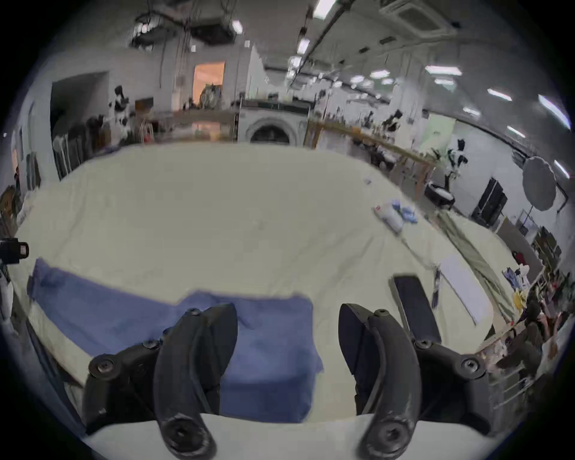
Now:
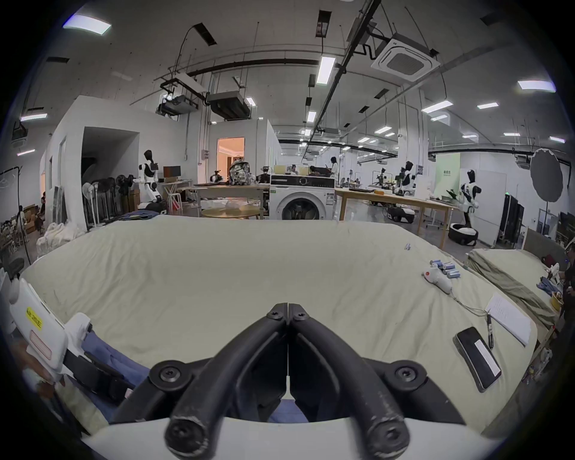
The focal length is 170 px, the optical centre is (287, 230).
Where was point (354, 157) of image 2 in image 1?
[344, 95]
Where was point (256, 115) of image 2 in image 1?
[241, 40]
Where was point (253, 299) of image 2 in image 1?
[190, 210]
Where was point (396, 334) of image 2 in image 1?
[320, 255]
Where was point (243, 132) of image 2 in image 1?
[225, 57]
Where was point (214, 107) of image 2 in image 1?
[194, 34]
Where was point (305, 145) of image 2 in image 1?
[292, 75]
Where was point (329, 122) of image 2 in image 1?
[323, 55]
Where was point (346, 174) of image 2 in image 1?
[332, 110]
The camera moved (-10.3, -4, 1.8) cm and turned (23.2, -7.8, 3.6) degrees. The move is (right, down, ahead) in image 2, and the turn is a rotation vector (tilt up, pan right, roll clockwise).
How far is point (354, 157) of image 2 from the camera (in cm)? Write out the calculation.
In image 1: (344, 95)
Lens distortion: too large to triangulate
Estimated depth ≈ 716.3 cm
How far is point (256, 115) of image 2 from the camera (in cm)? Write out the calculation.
In image 1: (241, 40)
Lens distortion: too large to triangulate
Estimated depth ≈ 729.8 cm
